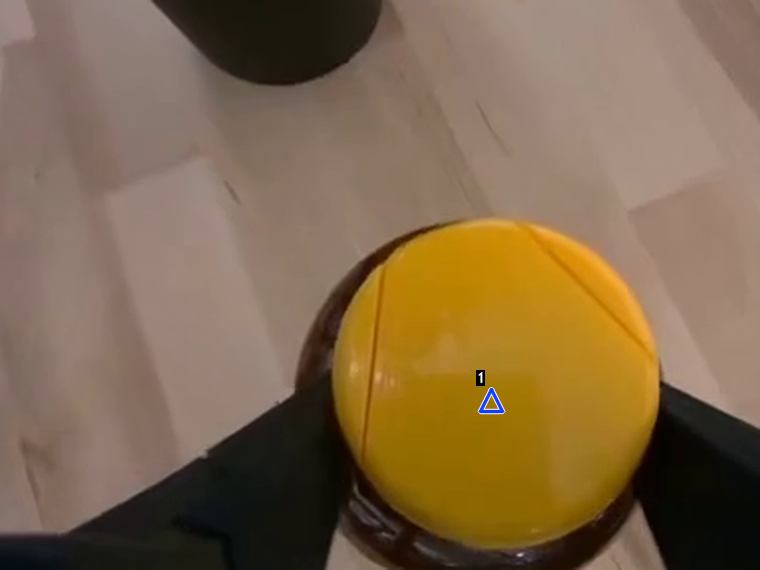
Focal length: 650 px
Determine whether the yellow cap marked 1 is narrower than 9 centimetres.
yes
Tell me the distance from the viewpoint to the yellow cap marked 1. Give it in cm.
9.0
